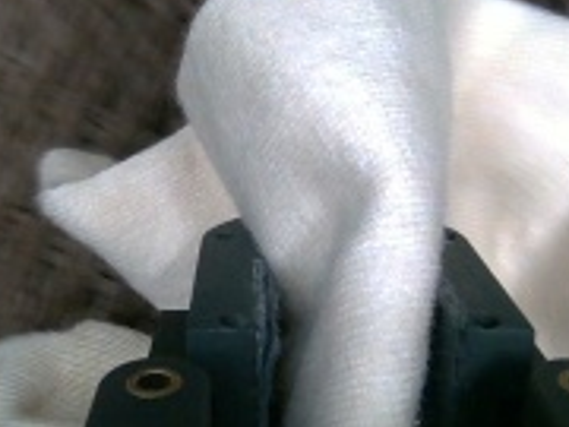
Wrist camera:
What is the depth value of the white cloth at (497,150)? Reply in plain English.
The white cloth at (497,150) appears at a camera distance of 0.099 meters.
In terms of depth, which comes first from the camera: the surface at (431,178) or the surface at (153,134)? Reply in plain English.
In the depth comparison of the surface at (431,178) and the surface at (153,134), the closer one is the surface at (431,178).
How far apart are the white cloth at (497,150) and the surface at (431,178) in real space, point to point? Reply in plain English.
The straight-line distance between the white cloth at (497,150) and the surface at (431,178) is 0.021 meters.
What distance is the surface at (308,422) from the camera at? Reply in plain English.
The surface at (308,422) sits 0.080 meters from the camera.
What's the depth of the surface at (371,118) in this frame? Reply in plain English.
The range from the camera to the surface at (371,118) is 0.082 meters.
